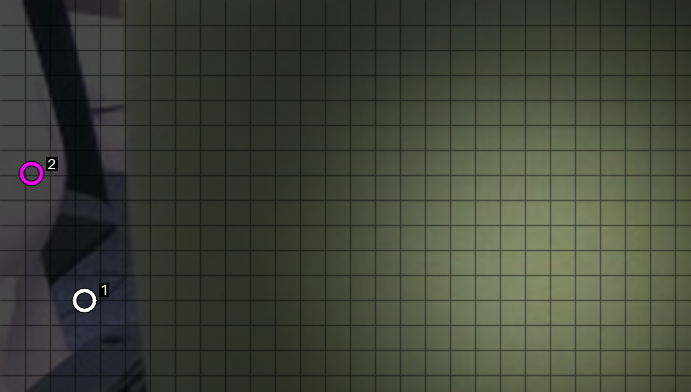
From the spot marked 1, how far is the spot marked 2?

around 145.6 cm

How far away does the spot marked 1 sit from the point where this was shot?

around 150.7 cm

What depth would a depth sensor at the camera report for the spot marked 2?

around 12.3 cm

